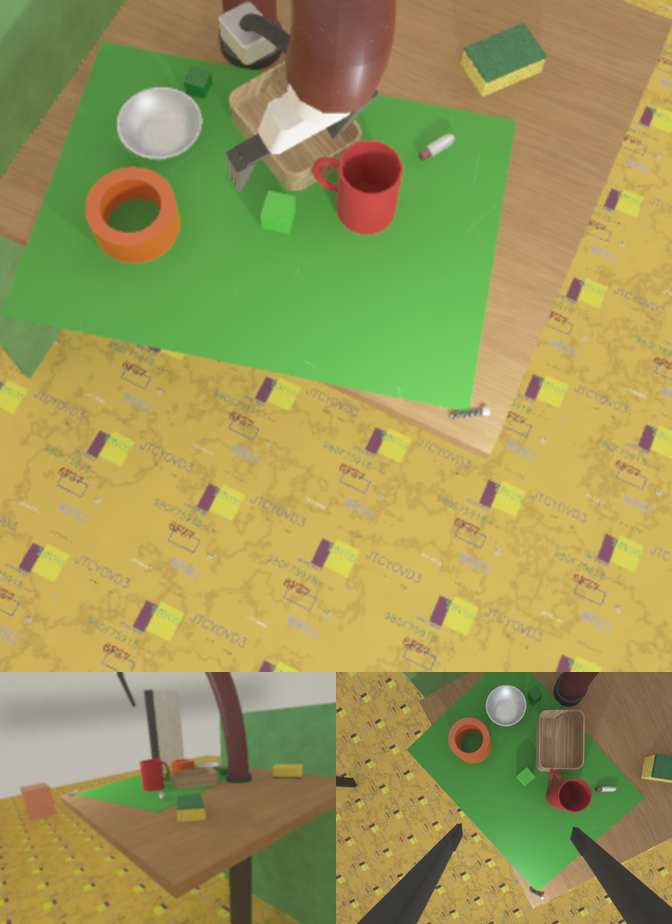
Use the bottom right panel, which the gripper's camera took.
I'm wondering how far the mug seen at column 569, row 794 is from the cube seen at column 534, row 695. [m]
0.292 m.
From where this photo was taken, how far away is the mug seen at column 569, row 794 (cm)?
42.3 cm.
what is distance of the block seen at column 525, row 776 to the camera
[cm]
39.3 cm.
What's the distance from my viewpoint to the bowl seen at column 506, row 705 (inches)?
16.5 in.
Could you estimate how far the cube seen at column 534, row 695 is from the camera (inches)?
15.5 in.
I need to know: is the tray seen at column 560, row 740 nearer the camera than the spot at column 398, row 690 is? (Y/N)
Y.
